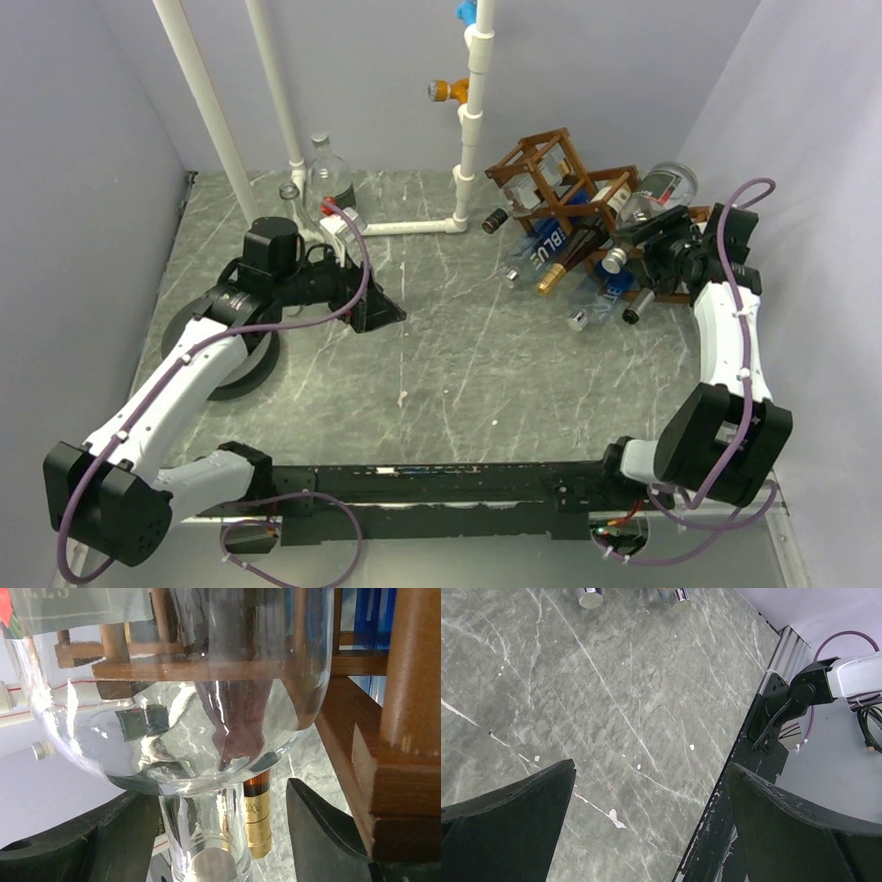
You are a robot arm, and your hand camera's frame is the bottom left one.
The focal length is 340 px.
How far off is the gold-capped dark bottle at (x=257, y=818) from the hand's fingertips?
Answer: 115 millimeters
